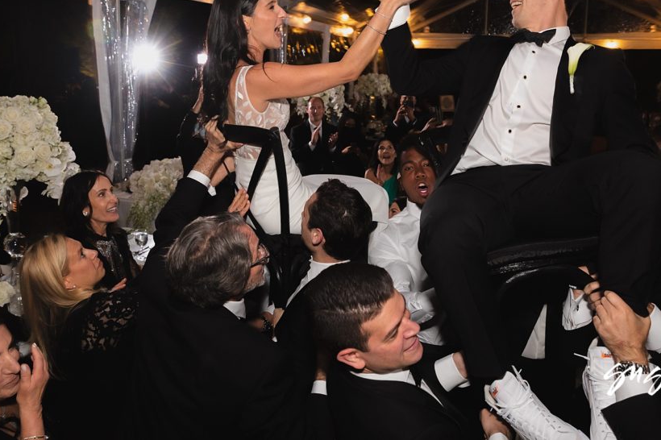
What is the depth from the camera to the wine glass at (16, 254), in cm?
292.8
